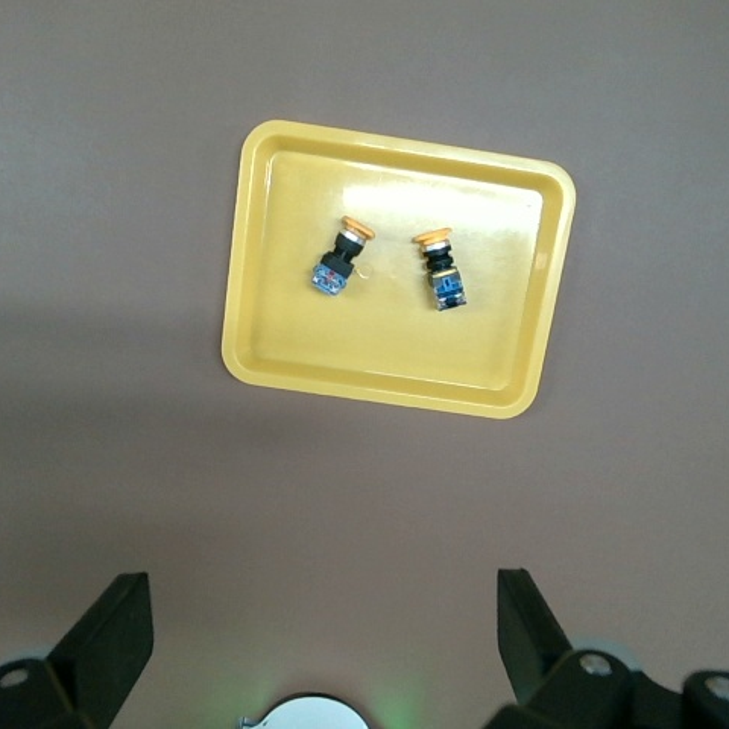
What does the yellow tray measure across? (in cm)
33.4
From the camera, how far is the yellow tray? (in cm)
63.6
